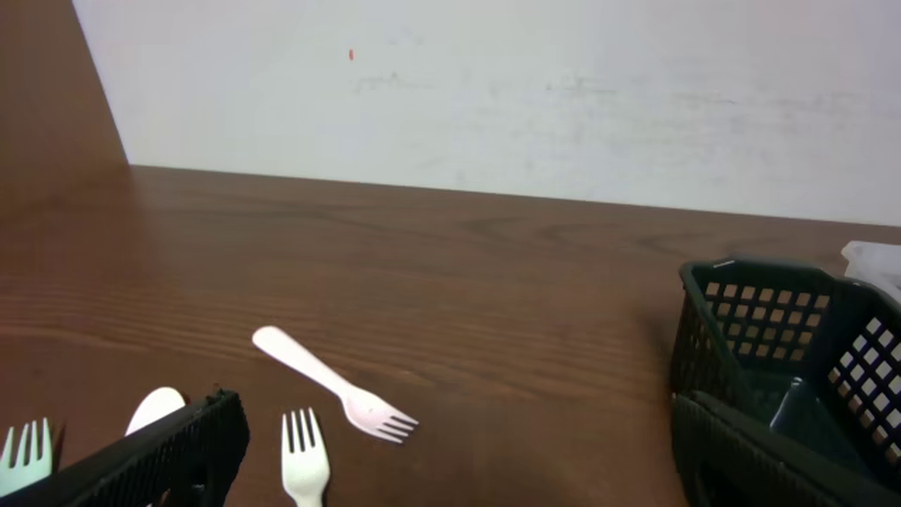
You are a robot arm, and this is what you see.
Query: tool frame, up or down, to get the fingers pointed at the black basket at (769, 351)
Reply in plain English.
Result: In the gripper frame, pointing straight at the black basket at (769, 351) requires the gripper to move down.
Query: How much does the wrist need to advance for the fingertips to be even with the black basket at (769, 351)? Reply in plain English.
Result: The axial distance from the jaws to the black basket at (769, 351) is 20 centimeters.
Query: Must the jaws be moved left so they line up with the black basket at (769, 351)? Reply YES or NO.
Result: NO
